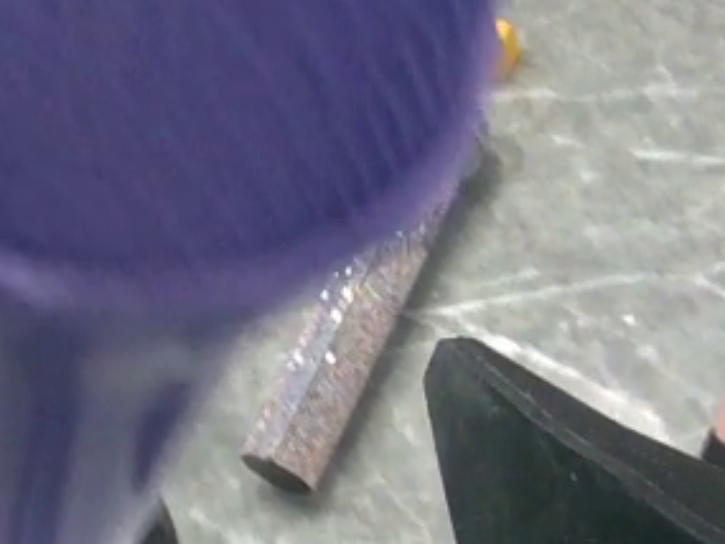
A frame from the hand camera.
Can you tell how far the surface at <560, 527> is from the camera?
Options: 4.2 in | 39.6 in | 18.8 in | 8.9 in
4.2 in
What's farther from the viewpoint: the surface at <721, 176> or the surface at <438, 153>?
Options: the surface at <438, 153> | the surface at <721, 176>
the surface at <721, 176>
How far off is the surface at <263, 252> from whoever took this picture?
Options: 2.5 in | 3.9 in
2.5 in
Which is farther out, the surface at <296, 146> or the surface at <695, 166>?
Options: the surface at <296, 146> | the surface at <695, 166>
the surface at <695, 166>
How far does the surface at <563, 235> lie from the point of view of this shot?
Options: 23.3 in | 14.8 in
23.3 in
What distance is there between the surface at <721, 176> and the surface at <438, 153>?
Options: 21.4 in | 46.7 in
21.4 in
